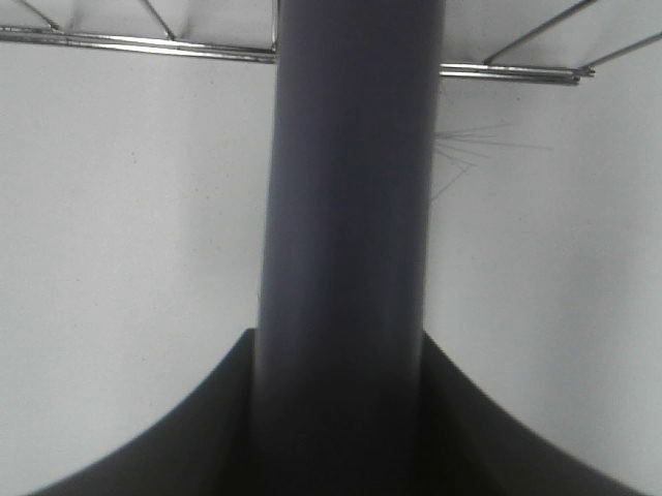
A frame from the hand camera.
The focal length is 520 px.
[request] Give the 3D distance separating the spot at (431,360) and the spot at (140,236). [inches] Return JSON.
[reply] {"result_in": 5.6}
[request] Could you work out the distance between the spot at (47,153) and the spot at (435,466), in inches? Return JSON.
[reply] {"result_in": 7.1}
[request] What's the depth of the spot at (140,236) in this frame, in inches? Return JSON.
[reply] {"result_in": 8.1}
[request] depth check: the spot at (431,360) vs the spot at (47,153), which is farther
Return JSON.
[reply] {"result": "spot at (47,153)"}
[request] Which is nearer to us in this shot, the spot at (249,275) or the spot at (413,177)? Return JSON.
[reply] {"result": "spot at (413,177)"}
